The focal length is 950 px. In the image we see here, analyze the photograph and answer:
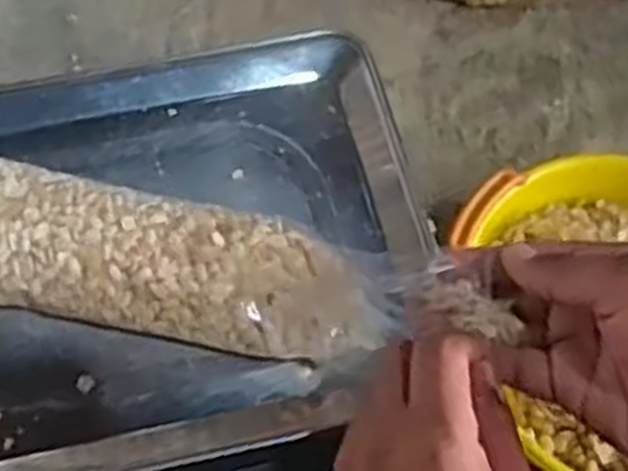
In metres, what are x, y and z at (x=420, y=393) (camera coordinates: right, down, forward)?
(0.045, 0.066, 0.409)

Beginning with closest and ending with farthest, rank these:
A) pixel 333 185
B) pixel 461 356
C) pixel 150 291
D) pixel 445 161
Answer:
pixel 461 356
pixel 150 291
pixel 333 185
pixel 445 161

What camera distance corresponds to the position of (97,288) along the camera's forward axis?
1.595ft

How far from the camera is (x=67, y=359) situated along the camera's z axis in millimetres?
514

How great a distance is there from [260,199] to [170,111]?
81 millimetres

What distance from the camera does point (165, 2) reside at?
75.8 cm

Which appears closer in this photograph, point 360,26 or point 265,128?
point 265,128

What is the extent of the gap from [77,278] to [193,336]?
67mm

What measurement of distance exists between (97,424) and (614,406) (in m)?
0.262

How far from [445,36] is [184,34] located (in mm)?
208

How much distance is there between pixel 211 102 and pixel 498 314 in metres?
0.223

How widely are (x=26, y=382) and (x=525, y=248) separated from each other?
0.886 feet

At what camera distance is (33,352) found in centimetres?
51.6

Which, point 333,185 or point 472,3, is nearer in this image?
point 333,185

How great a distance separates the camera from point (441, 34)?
30.08 inches

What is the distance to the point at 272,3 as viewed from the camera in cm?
75.7

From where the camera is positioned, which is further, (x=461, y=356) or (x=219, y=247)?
(x=219, y=247)

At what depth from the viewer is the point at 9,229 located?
48.9cm

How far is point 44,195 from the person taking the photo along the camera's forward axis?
500mm

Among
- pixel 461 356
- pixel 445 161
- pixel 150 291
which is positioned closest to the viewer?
pixel 461 356

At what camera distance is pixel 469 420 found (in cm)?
40.7

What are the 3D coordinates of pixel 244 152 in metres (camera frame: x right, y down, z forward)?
(-0.042, -0.051, 0.577)

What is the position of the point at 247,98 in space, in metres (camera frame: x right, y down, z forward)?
(-0.041, -0.085, 0.587)
